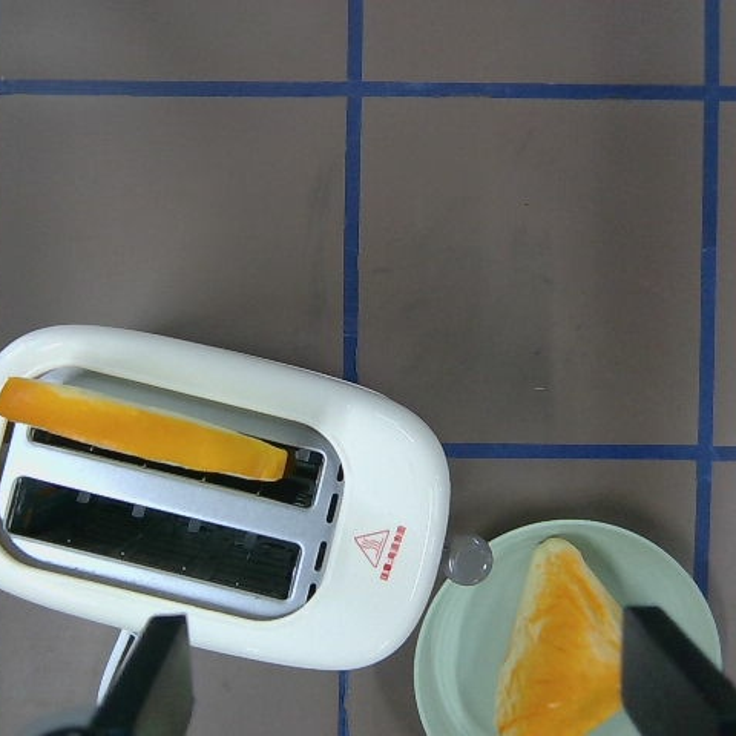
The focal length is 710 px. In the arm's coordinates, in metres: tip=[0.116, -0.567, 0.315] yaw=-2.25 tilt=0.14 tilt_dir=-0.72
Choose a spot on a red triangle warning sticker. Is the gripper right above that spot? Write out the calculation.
Red triangle warning sticker: at (376, 543)
Going straight down, the gripper lands at: (375, 510)
Gap right in the picture: about 0.000 m
Gap up in the picture: about -0.014 m
Picture right, in the arm's axes = (cos(yaw), sin(yaw)) = (cos(-2.25), sin(-2.25)) = (-0.628, -0.778)
Picture up, in the arm's axes = (-sin(yaw), cos(yaw)) = (0.778, -0.628)
Move = gap right * picture right + gap up * picture up = 0.000 * (-0.628, -0.778) + (-0.014) * (0.778, -0.628) = (-0.011, 0.009) m
Goal = tip + move = (0.116, -0.567) + (-0.011, 0.009) = (0.105, -0.558) m
Distance to move = sqrt((-0.011)^2 + 0.009^2) = 0.014 m
Lined up (within 0.02 m)? 0.014 < 0.02, so yes
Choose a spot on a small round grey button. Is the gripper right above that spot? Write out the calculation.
Small round grey button: at (466, 560)
Going straight down, the gripper lands at: (375, 510)
Gap right in the picture: about 0.043 m
Gap up in the picture: about -0.028 m
Picture right, in the arm's axes = (cos(yaw), sin(yaw)) = (cos(-2.25), sin(-2.25)) = (-0.628, -0.778)
Picture up, in the arm's axes = (-sin(yaw), cos(yaw)) = (0.778, -0.628)
Move = gap right * picture right + gap up * picture up = 0.043 * (-0.628, -0.778) + (-0.028) * (0.778, -0.628) = (-0.049, -0.016) m
Goal = tip + move = (0.116, -0.567) + (-0.049, -0.016) = (0.067, -0.583) m
Distance to move = sqrt((-0.049)^2 + (-0.016)^2) = 0.052 m
Lined up (within 0.02 m)? 0.052 >= 0.02, so no
